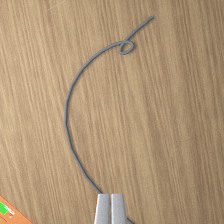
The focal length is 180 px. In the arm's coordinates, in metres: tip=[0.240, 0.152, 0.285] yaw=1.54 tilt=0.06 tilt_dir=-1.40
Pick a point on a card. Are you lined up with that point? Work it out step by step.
Card: at (11, 214)
Where the gripper would land: (117, 139)
Error right in the image: about -0.190 m
Error up in the image: about -0.137 m
Image right, in the arm's axes = (cos(yaw), sin(yaw)) = (cos(1.54), sin(1.54)) = (0.031, 1.000)
Image up, in the arm's axes = (-sin(yaw), cos(yaw)) = (-1.000, 0.031)
Move = error right * image right + error up * image up = -0.190 * (0.031, 1.000) + (-0.137) * (-1.000, 0.031) = (0.131, -0.194) m
New position = tip + move = (0.240, 0.152) + (0.131, -0.194) = (0.371, -0.042) m
Distance to move = sqrt(0.131^2 + (-0.194)^2) = 0.234 m
Lined up (within 0.02 m)? 0.234 >= 0.02, so no
